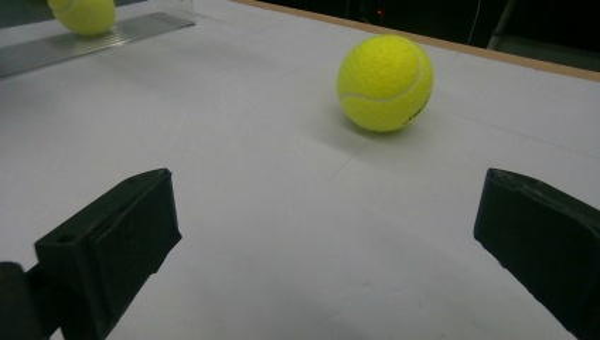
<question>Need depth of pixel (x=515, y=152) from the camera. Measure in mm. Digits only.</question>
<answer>216</answer>
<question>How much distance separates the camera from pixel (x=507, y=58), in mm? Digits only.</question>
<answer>391</answer>
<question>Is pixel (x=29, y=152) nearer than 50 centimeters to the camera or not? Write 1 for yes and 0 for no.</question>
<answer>1</answer>
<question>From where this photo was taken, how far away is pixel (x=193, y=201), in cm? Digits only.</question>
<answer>17.7</answer>
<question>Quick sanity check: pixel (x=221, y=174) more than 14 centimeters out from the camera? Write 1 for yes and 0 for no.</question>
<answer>1</answer>
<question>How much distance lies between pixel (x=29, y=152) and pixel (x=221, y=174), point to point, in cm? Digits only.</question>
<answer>13.8</answer>
